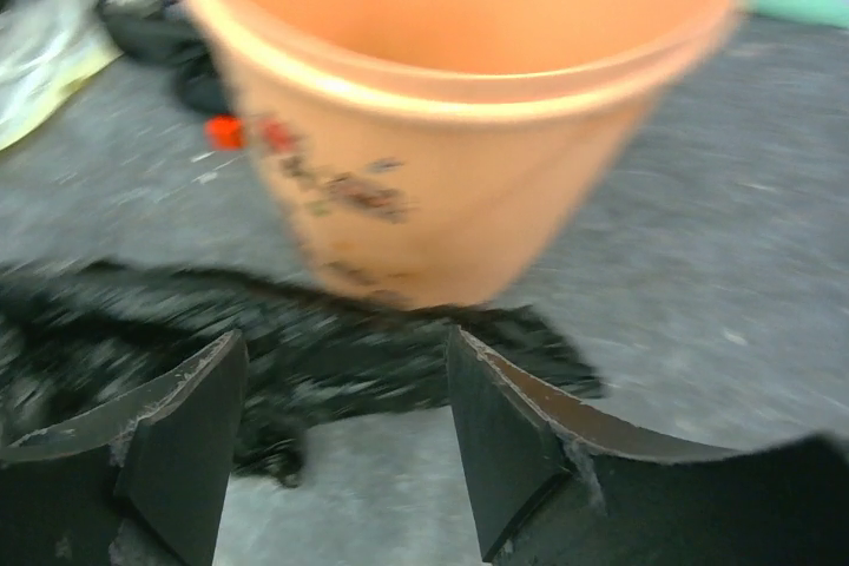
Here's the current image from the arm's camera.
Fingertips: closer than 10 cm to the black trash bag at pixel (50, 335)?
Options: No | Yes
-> No
